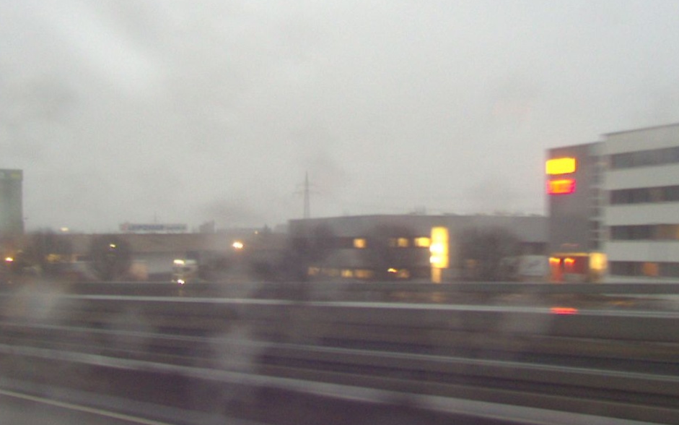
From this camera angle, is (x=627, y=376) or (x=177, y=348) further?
(x=177, y=348)

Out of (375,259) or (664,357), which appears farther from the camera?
(375,259)

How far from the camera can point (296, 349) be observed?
7.02 meters

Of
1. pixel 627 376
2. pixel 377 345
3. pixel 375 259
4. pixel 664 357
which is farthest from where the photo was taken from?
pixel 375 259

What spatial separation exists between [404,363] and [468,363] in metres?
0.60

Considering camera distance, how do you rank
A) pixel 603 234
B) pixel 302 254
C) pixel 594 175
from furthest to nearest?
1. pixel 594 175
2. pixel 603 234
3. pixel 302 254

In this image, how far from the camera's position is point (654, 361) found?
587 centimetres

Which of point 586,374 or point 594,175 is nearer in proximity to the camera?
point 586,374

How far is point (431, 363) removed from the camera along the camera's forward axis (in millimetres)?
6203

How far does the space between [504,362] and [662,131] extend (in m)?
67.7

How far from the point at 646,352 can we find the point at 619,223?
69.3 meters

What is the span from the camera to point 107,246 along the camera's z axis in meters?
74.8

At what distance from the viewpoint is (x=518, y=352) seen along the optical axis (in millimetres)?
6512

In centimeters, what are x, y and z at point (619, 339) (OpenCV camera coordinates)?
(216, 97, 574)

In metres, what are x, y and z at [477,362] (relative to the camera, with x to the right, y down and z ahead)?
(1.11, 1.19, 5.89)

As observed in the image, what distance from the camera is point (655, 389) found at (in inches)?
202

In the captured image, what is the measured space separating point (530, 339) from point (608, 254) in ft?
229

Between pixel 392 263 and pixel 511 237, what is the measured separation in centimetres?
910

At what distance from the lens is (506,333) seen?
6095 millimetres

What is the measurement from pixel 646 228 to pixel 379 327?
67.1 m

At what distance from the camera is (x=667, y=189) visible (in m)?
66.9

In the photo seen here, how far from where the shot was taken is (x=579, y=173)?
79.8 m

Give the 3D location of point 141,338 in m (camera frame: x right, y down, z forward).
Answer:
(-2.39, 1.48, 8.45)
